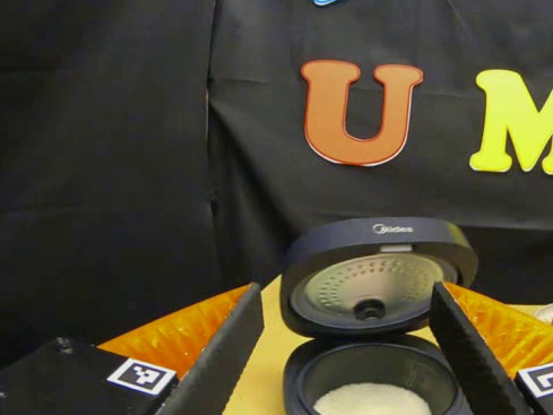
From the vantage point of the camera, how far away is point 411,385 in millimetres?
443

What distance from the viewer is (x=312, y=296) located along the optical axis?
400mm

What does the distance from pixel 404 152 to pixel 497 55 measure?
370 millimetres

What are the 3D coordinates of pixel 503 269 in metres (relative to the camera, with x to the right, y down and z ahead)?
(0.573, 0.216, 0.804)

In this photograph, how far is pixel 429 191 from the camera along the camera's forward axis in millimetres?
836

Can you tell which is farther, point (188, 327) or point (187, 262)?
point (187, 262)

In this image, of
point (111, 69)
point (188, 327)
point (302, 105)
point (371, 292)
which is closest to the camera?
point (188, 327)

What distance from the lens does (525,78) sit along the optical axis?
670 millimetres

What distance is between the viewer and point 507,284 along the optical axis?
81.0 cm

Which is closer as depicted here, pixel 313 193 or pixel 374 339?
pixel 374 339

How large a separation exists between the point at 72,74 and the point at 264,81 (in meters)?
0.50

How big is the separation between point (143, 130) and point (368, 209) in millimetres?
601

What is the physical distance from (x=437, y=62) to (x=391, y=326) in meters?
0.70

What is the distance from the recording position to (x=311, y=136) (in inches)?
35.86

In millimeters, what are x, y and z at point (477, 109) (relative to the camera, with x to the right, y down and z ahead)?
(484, -259, 742)

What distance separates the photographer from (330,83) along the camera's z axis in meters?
0.85

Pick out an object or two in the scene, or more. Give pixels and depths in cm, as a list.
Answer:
- rice cooker (374, 401): 42.7 cm

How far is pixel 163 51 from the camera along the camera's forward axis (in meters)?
0.79
